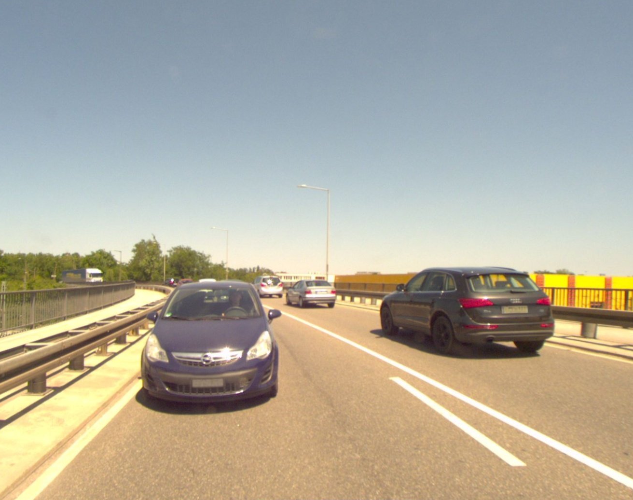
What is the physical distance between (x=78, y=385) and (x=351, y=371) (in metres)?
4.35

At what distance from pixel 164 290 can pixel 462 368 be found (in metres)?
36.5

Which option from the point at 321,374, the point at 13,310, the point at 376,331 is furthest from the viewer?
the point at 376,331

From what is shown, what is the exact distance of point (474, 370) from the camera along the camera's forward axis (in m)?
7.68

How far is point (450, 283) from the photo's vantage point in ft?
29.2

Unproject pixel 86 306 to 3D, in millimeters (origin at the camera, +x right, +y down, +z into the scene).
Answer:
(-8196, 1990, 14626)

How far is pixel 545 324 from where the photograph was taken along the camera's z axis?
7471mm

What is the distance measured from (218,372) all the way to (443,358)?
544 centimetres

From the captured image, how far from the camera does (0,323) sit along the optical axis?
865 centimetres

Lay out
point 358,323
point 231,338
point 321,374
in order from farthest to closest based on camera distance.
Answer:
1. point 358,323
2. point 321,374
3. point 231,338

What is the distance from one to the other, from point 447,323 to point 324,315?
9.95 meters

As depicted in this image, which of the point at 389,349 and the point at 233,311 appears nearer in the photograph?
the point at 233,311

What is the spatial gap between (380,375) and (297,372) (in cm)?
140

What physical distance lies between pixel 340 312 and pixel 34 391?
52.6ft

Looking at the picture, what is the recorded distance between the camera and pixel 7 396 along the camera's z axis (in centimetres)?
370

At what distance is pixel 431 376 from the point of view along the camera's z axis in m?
7.20

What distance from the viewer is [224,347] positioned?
4.98m

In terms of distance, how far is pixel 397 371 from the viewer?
761 cm

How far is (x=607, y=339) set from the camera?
1095 centimetres

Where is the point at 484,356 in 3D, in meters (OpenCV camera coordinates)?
(2.64, 1.72, 7.31)

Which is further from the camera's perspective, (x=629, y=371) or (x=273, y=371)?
(x=629, y=371)

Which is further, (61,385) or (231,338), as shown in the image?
(61,385)

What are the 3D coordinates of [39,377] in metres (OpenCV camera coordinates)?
(-3.07, 1.41, 4.43)
